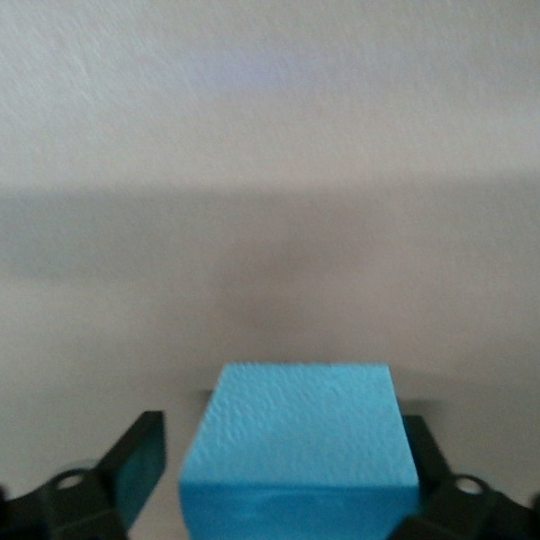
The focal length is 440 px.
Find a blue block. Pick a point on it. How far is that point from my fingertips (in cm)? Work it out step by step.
Where the fingertips would meet: at (283, 439), depth: about 16.4 cm
Blue block: at (300, 456), depth: about 11.6 cm
Forward = object depth - fingertip depth = 11.6 - 16.4 = -4.8 cm
Right of the fingertips: about 0.8 cm
Down from the fingertips: about -1.4 cm
Total distance = sqrt(forward^2 + right^2 + down^2) = sqrt((-4.8)^2 + 0.8^2 + (-1.4)^2) = 5.1 cm
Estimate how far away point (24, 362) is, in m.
0.162
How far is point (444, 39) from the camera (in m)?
0.122
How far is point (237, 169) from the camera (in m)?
0.136
